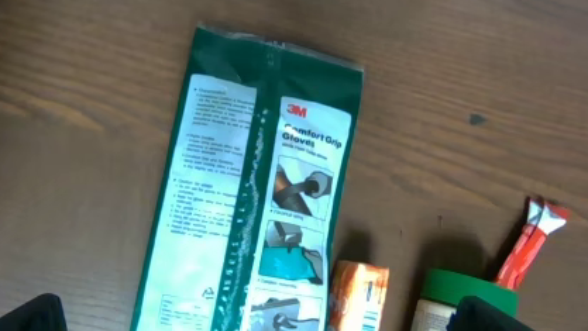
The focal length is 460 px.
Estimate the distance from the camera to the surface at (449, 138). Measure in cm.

41.9

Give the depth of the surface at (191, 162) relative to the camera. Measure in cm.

32.1

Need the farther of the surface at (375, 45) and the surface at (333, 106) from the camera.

surface at (375, 45)

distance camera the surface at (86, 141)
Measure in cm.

35.0

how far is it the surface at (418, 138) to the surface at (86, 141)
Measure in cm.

27.9

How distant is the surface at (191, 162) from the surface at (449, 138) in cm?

23.3

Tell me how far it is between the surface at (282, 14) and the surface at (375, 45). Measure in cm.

8.8

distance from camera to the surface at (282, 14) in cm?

40.3

